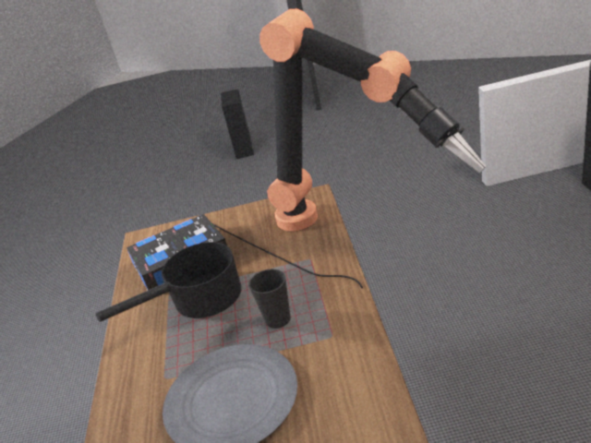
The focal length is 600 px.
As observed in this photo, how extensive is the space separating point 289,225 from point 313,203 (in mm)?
99

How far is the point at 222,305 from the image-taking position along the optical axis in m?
1.385

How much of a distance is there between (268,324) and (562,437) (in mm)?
1043

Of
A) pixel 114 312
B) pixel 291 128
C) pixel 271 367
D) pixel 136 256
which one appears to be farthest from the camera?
pixel 136 256

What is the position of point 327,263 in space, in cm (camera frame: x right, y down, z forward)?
(7.7, 10.2, 146.5)

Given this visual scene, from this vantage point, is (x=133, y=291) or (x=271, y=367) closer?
(x=271, y=367)

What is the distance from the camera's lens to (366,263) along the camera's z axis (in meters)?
2.635

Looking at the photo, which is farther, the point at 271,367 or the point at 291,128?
the point at 291,128

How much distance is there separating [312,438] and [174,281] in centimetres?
57.1

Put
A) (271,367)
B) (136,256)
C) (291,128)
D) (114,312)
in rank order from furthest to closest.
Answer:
(136,256), (291,128), (114,312), (271,367)

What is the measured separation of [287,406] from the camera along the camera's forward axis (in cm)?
110.8

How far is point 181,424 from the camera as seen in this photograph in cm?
112.7

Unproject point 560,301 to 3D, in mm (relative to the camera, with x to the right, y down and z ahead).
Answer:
(972, 294, 2223)

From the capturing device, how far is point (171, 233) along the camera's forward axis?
1.612 m

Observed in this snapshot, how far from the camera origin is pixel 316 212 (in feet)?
5.338

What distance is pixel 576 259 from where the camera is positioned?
7.841ft

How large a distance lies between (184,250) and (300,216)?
1.061 feet

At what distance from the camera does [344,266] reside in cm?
144.2

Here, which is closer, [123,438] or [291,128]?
[123,438]

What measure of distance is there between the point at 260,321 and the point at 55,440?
125.1 centimetres

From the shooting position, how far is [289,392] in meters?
1.135

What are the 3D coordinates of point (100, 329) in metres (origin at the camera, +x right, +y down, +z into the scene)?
(-0.845, 0.470, 2.618)

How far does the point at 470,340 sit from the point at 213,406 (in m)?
1.267
